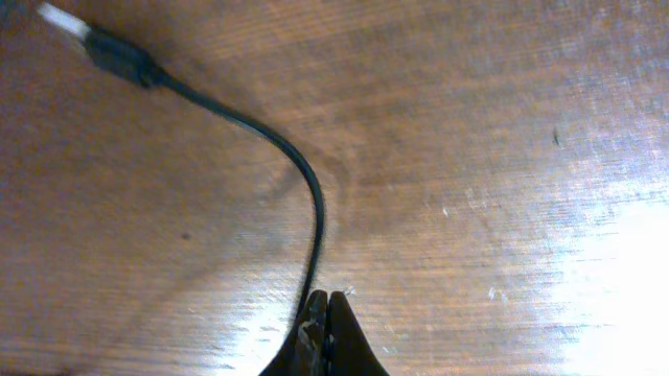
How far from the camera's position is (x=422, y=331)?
12.4cm

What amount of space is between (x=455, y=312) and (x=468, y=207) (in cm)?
4.0

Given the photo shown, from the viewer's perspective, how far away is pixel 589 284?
0.111 m

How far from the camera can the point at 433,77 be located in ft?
0.323

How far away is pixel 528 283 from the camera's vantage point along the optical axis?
0.113m

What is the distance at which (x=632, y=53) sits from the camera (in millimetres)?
91

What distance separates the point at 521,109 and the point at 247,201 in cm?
9.1

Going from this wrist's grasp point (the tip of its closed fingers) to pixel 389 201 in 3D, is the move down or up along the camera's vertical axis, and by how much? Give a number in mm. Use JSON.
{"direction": "up", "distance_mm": 30}

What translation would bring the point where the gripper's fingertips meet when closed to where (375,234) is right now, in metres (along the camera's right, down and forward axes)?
(0.015, -0.018, 0.019)

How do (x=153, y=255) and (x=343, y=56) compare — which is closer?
(x=343, y=56)

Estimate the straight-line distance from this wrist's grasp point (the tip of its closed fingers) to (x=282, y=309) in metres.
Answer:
0.040

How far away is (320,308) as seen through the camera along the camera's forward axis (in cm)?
8.0

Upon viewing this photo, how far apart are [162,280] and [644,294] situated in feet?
0.555

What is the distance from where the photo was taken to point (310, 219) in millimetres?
116

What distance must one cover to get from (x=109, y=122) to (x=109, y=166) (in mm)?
16

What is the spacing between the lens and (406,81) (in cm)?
10.0

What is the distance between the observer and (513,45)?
9.3 cm

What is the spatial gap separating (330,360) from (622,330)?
11.4 centimetres

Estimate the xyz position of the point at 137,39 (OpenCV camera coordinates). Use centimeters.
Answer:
(-6.2, -4.7, 10.5)

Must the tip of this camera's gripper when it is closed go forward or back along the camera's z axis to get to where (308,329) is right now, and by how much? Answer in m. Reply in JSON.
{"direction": "back", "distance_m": 0.025}

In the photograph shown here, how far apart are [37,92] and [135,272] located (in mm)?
72

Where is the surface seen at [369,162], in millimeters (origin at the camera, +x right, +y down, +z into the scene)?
(11, -8, 108)

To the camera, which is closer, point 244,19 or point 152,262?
point 244,19

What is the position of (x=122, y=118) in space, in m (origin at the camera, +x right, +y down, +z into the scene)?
(-0.072, -0.024, 0.114)

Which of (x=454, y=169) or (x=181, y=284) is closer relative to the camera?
(x=454, y=169)
